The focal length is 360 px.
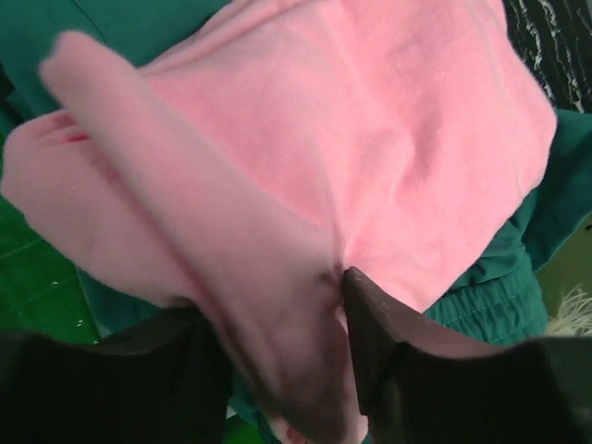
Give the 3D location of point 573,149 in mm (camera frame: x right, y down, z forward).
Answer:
(166, -46, 214)

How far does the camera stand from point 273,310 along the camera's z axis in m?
0.109

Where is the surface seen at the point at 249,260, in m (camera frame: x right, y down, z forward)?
(-0.014, 0.010, 0.102)

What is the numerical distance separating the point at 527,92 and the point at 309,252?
0.161m

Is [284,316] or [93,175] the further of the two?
[284,316]

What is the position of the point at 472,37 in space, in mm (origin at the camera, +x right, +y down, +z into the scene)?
(81, -87, 165)

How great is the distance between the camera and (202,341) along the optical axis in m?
0.084

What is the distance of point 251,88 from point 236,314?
0.069 meters

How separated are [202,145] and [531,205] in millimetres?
231

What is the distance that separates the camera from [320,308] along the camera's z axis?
0.118 metres

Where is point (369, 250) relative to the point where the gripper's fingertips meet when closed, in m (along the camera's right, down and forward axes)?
(0.031, -0.009, -0.004)

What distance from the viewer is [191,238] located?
3.65 inches

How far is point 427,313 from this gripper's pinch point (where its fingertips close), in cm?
8.8

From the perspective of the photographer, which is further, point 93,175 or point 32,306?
point 32,306

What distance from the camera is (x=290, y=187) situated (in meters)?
0.116

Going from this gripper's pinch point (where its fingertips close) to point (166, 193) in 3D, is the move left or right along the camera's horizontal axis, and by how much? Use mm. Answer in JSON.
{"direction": "left", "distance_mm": 30}

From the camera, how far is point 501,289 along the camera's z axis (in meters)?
0.205

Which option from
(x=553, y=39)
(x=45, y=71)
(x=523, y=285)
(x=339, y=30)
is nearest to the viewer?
(x=45, y=71)

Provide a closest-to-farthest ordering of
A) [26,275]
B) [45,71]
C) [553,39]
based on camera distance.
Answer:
[45,71], [26,275], [553,39]

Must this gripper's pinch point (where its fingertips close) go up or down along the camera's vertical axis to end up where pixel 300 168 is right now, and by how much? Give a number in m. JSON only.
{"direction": "up", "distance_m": 0.038}

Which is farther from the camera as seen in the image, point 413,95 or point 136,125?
point 413,95

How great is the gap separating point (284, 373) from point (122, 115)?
0.281 feet

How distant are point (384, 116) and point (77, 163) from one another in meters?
0.115

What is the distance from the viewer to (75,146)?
90 mm

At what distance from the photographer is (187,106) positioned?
101 millimetres

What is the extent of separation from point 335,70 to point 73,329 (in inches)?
7.27

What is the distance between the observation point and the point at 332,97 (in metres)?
0.134
